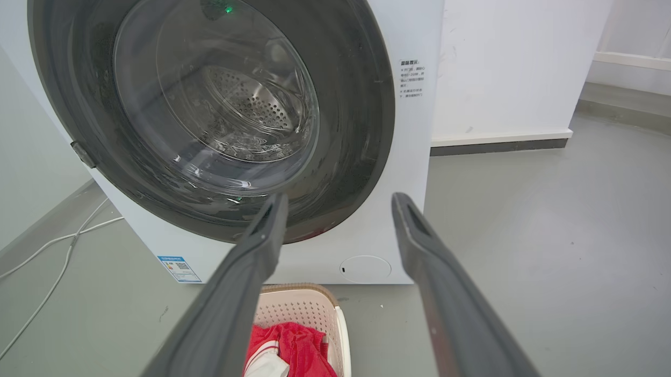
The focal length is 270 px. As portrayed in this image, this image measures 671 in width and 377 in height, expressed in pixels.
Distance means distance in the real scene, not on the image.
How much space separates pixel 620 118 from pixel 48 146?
2.500 metres

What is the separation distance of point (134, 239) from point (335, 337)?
2.805ft

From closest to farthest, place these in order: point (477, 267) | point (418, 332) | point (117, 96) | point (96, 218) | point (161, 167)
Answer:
point (117, 96) → point (161, 167) → point (418, 332) → point (477, 267) → point (96, 218)

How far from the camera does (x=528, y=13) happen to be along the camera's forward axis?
0.774 metres

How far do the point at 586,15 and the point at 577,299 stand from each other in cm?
82.9

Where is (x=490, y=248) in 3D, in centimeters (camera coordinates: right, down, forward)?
(41.5, 16.0, 71.0)

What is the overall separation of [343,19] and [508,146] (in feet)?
3.387

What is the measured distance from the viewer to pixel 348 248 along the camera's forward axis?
564 millimetres

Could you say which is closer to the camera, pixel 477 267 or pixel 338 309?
pixel 338 309

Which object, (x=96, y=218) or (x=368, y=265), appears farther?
(x=96, y=218)

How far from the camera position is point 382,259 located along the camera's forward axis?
22.65 inches

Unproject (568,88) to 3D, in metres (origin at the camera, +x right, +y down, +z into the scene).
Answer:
(0.815, -0.352, 0.901)

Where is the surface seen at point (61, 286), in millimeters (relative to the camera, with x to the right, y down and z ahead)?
(-880, 316, 811)

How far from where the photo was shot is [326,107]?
1.163 feet

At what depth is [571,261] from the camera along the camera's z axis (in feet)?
2.108

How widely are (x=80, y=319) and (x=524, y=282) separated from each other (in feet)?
3.844

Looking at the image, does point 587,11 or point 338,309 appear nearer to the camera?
point 338,309

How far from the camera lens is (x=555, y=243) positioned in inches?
27.17

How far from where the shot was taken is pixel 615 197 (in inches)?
30.52

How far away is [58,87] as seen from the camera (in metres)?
0.357

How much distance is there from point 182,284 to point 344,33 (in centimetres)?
78.3

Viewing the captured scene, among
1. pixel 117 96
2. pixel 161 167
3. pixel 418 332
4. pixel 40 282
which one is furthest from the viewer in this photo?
pixel 40 282

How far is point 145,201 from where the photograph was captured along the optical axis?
479mm
